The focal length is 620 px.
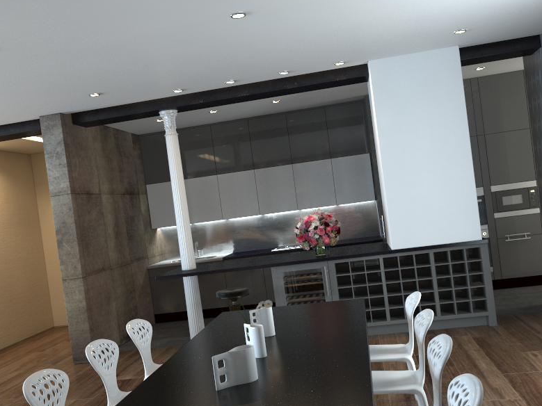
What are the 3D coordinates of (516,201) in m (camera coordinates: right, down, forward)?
(3.41, -0.01, 8.75)

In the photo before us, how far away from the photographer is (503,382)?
188 inches

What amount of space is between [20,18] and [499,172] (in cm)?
682

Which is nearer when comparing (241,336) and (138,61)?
(241,336)

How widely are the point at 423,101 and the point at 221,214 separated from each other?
13.3ft

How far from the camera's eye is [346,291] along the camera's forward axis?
716 centimetres

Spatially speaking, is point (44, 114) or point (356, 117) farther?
point (356, 117)

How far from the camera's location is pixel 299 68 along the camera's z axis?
666 centimetres

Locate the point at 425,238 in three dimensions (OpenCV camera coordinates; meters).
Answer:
(1.66, 0.39, 6.70)

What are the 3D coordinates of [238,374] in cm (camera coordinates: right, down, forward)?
(-15, 83, 296)

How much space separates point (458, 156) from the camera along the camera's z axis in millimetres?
6650

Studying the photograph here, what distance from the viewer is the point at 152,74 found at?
6.02 m

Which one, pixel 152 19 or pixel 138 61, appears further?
pixel 138 61

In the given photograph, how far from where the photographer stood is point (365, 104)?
9.08m

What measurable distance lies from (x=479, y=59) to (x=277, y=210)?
3.81m

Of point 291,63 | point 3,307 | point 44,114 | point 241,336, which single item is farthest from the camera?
point 3,307

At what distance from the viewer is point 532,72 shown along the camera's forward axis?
7.21 m

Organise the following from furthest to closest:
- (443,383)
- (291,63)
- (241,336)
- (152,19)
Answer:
(291,63), (443,383), (152,19), (241,336)

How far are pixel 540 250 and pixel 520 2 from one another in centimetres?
443

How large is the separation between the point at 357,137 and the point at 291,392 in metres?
7.06

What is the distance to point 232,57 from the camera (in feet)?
19.0

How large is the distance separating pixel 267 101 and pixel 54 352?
14.6 feet

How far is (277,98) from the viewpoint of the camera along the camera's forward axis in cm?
831
